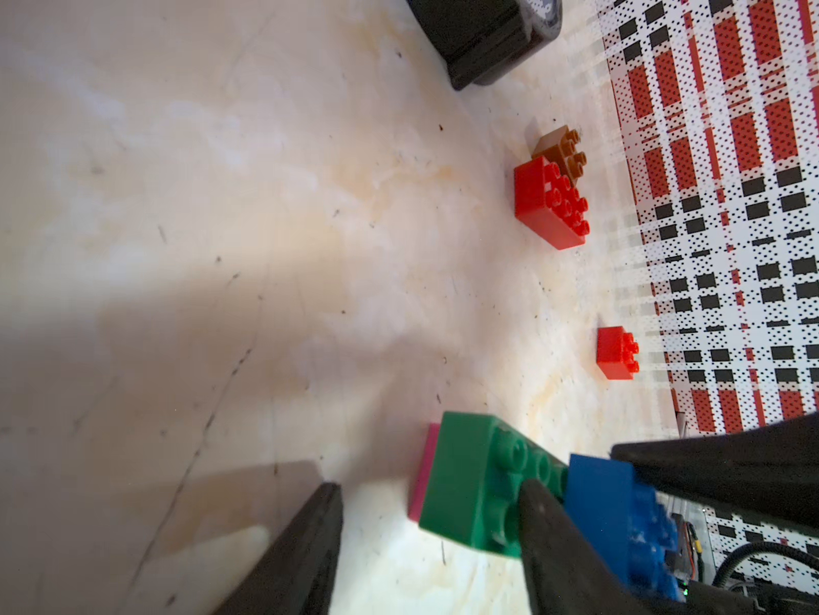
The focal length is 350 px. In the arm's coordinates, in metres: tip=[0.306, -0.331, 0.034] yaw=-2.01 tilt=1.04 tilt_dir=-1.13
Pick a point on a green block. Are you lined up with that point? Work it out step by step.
Green block: pixel (488, 457)
Spot straight below the gripper: (372, 486)
Offset right in the image: about 0.010 m
Offset up in the image: about 0.010 m
Image right, in the arm's axes = (cos(yaw), sin(yaw)) = (cos(-2.01), sin(-2.01)) = (-0.425, -0.905)
Image up, in the arm's axes = (-sin(yaw), cos(yaw)) = (0.905, -0.425)
Move = offset right * image right + offset up * image up = 0.010 * (-0.425, -0.905) + 0.010 * (0.905, -0.425) = (0.005, -0.013) m
New position = tip + move = (0.306, -0.331) + (0.005, -0.013) = (0.311, -0.344) m
Distance to move = sqrt(0.005^2 + (-0.013)^2) = 0.014 m
Lined up (within 0.02 m)? 0.014 < 0.02, so yes
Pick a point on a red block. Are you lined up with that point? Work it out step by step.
Red block: pixel (552, 208)
Spot straight below the gripper: (372, 486)
Offset right in the image: about 0.109 m
Offset up in the image: about 0.128 m
Image right, in the arm's axes = (cos(yaw), sin(yaw)) = (cos(-2.01), sin(-2.01)) = (-0.425, -0.905)
Image up, in the arm's axes = (-sin(yaw), cos(yaw)) = (0.905, -0.425)
Move = offset right * image right + offset up * image up = 0.109 * (-0.425, -0.905) + 0.128 * (0.905, -0.425) = (0.070, -0.153) m
New position = tip + move = (0.306, -0.331) + (0.070, -0.153) = (0.376, -0.484) m
Distance to move = sqrt(0.070^2 + (-0.153)^2) = 0.168 m
Lined up (within 0.02 m)? 0.168 >= 0.02, so no
